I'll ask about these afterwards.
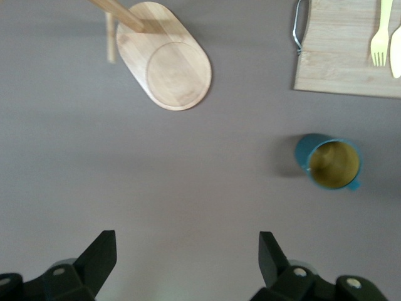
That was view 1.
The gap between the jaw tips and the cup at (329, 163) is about 394 millimeters.
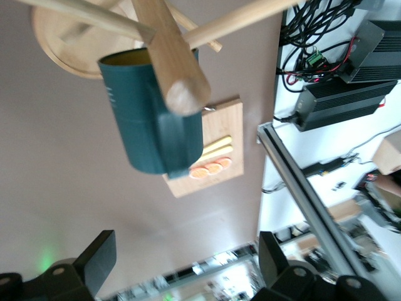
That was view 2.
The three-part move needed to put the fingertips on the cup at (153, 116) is 20 millimeters left, 86 millimeters up and 3 millimeters back.
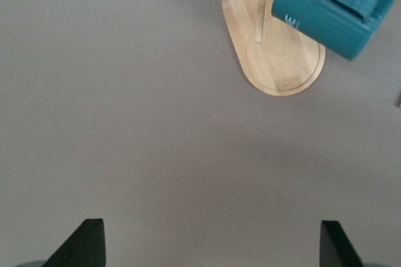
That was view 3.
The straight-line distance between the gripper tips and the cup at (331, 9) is 240 millimeters.
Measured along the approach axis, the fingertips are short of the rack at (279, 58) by 431 millimeters.
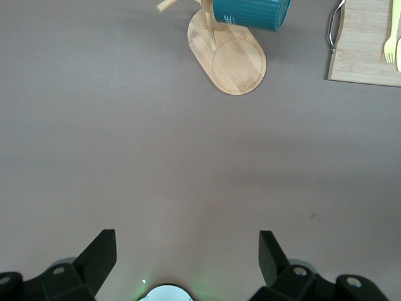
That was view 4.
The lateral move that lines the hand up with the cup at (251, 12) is 78 millimeters right.
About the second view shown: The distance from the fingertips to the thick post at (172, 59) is 117 millimeters.
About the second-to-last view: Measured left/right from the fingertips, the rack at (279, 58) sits 81 millimeters right.
